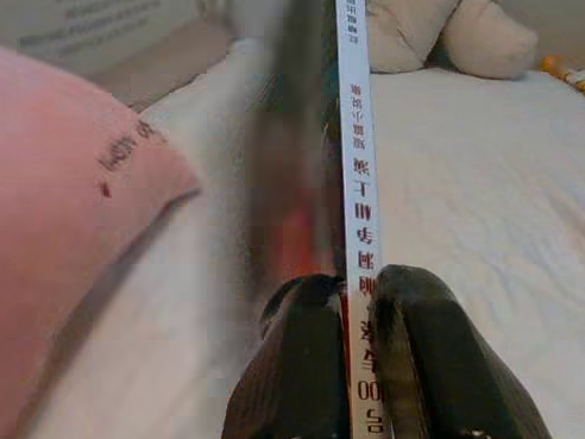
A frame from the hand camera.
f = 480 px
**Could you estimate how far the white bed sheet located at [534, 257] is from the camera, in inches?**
18.0 inches

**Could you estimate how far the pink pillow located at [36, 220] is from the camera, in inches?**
11.4 inches

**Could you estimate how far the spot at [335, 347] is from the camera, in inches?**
2.7 inches

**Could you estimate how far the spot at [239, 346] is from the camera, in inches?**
13.1 inches

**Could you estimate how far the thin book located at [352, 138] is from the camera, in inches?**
4.6 inches

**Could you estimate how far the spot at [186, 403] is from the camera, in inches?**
11.5 inches

